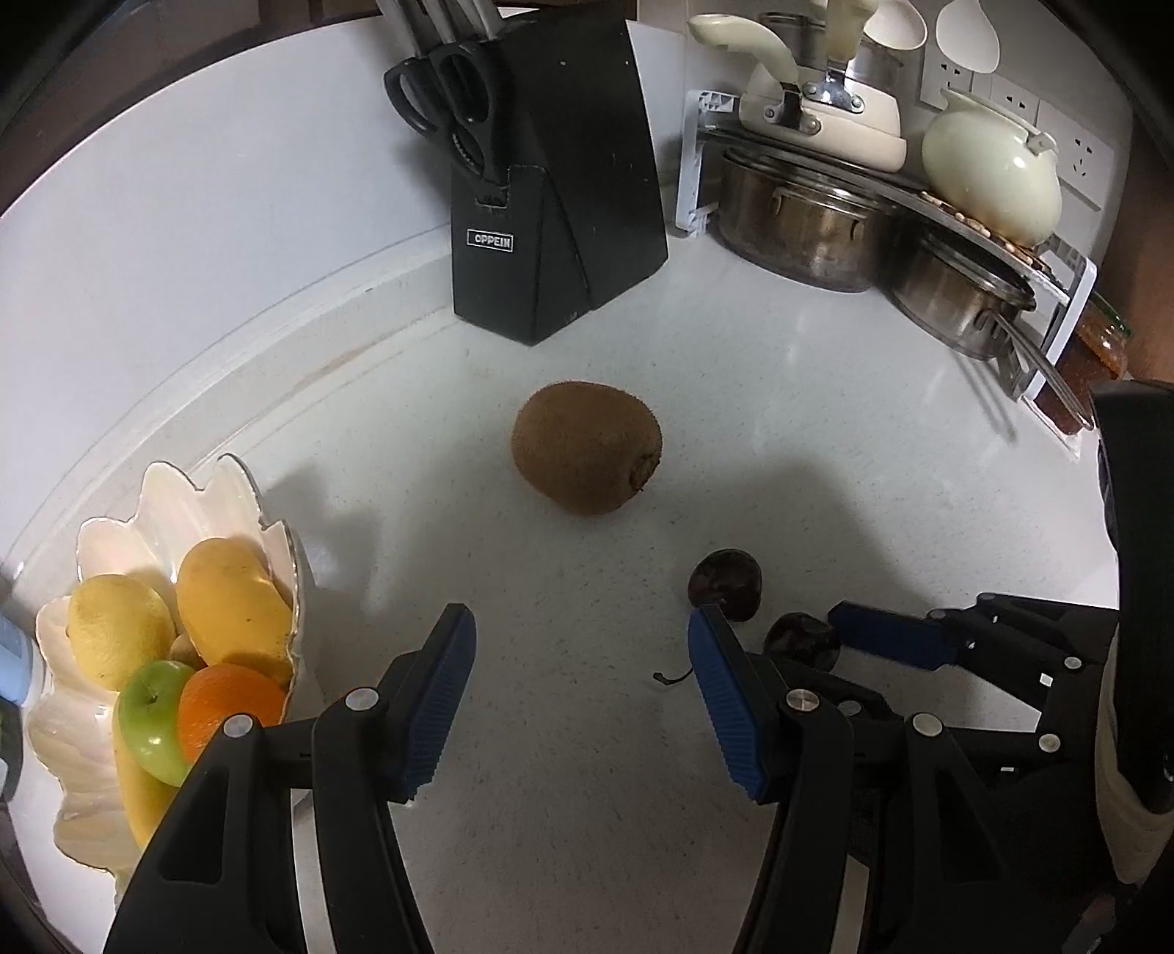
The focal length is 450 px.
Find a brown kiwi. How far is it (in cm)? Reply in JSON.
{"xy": [585, 448], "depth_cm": 16.7}
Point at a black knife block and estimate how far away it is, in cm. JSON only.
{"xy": [558, 191], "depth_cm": 21.1}
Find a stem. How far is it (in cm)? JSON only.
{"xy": [668, 682], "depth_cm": 15.6}
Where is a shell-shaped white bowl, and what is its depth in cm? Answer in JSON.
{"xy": [198, 500], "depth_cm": 14.8}
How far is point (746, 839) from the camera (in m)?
0.117
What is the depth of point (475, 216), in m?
0.239
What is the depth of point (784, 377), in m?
0.266
